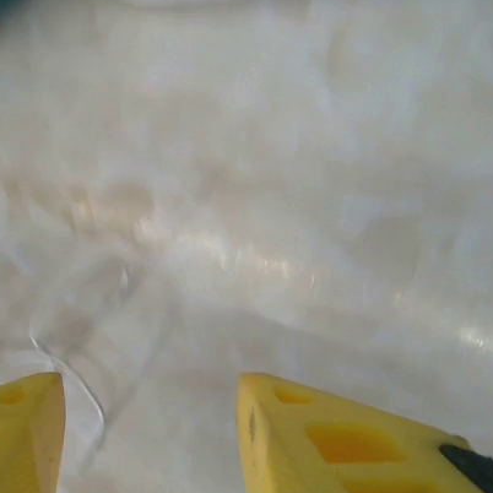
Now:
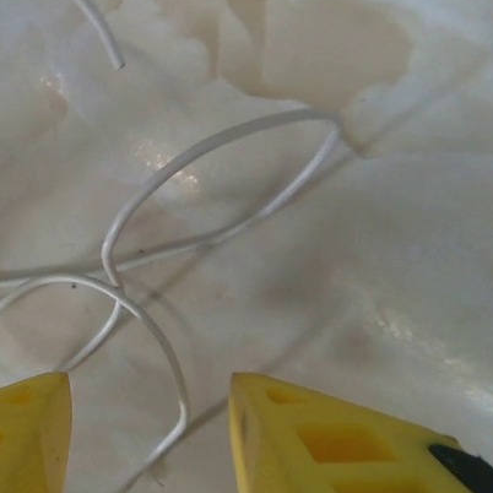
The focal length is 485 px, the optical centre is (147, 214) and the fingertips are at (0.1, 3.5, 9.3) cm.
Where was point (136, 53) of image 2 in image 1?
[42, 234]
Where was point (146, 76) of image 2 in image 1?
[50, 245]
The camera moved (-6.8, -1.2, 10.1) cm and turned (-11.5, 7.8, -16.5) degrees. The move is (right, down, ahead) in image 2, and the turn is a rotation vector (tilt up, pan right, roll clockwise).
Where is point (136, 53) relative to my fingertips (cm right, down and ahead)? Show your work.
Match in image 1: (42, 234)
Lens distortion: small
Corrected for the turn = (42, 234) rotated by (11.5, -7.8, 16.5) degrees = (-19, 93)
Parallax in x = -19 - 136 = -155 px
Pixels from centre = -19 - 147 = -166 px
Depth = (focal length * move right - pixels from centre * move ahead) / parallax = (485 * (-6.8) - (-166) * 10.1) / (-155) = (-3298 - (-1676.6)) / (-155) = -1621.4 / (-155) = 10.5 cm
Right of the camera = (x - centre x) * depth / focal length = (136 - 147) * 10.5 / 485 = -0.2 cm
Down from the camera = (y - centre y) * depth / focal length = (53 - 214) * 10.5 / 485 = -3.5 cm
Offset = (right, down, depth) - fingertips = (-0.2, -3.5, 10.5) - (0.1, 3.5, 9.3) = (-0.3, -7.0, 1.2) cm
If I closed now, would that point be between the fingertips? no
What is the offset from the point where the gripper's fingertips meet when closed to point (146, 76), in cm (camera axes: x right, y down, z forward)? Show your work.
Match in image 1: (50, 245)
Lens distortion: small
Corrected for the turn = (50, 245) rotated by (11.5, -7.8, 16.5) degrees = (-13, 107)
Parallax in x = -13 - 146 = -159 px
Pixels from centre = -13 - 147 = -160 px
Depth = (focal length * move right - pixels from centre * move ahead) / parallax = (485 * (-6.8) - (-160) * 10.1) / (-159) = (-3298 - (-1616)) / (-159) = -1682 / (-159) = 10.6 cm
Right of the camera = (x - centre x) * depth / focal length = (146 - 147) * 10.6 / 485 = 0.0 cm
Down from the camera = (y - centre y) * depth / focal length = (76 - 214) * 10.6 / 485 = -3.0 cm
Offset = (right, down, depth) - fingertips = (0.0, -3.0, 10.6) - (0.1, 3.5, 9.3) = (-0.1, -6.5, 1.3) cm
If I closed now, would that point be between the fingertips? no
